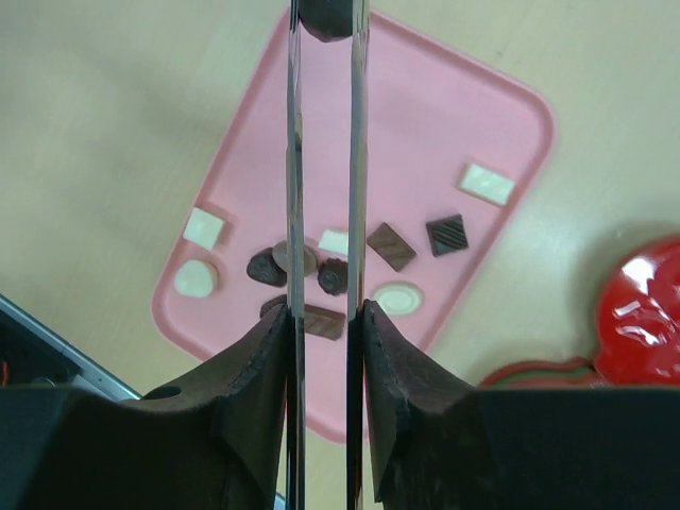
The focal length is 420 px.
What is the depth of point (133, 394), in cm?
37.7
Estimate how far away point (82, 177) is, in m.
0.356
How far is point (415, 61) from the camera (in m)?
0.298
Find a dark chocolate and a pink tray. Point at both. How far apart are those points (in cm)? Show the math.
Dark chocolate: at (447, 236), depth ~ 29.6 cm
Pink tray: at (444, 112), depth ~ 30.0 cm
Difference in the image plane ~ 8.9 cm
Depth difference = 30.0 - 29.6 = 0.4 cm
Straight-line distance = sqrt(difference in the image plane**2 + depth difference**2) = sqrt(8.9**2 + 0.4**2) = 8.9 cm
